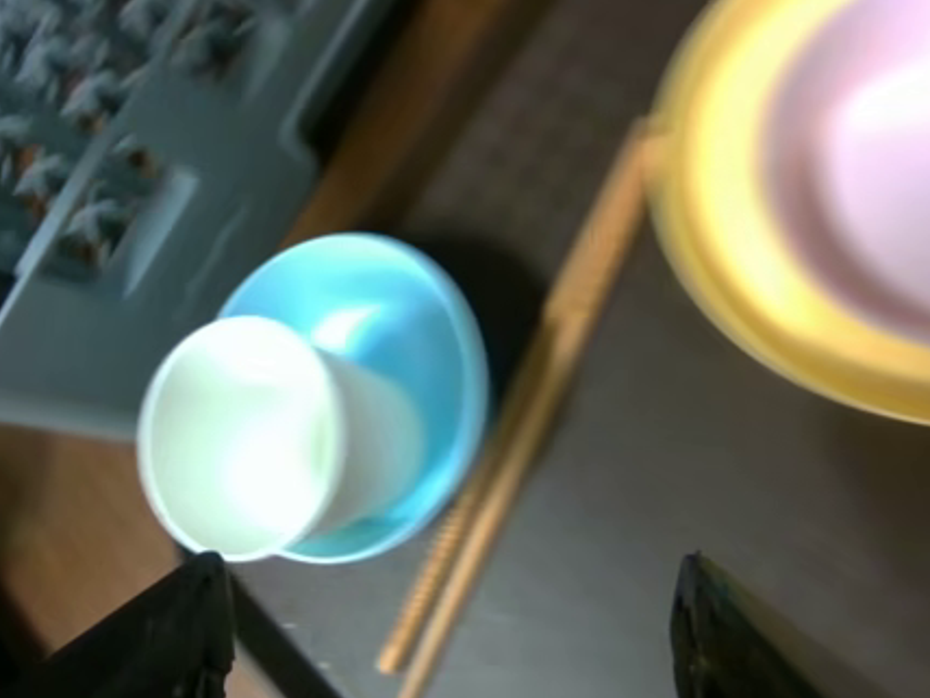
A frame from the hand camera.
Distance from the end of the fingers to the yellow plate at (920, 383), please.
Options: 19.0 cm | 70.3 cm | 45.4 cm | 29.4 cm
19.0 cm
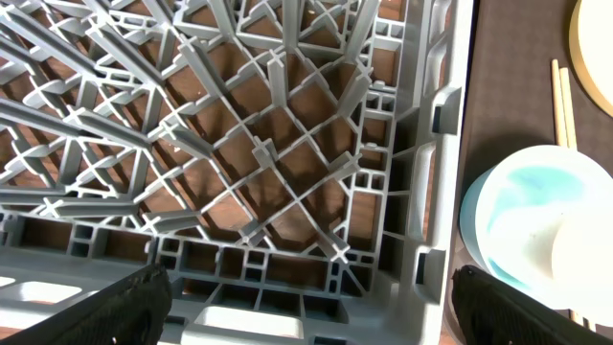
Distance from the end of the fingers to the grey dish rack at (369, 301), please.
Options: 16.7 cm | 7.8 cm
16.7 cm
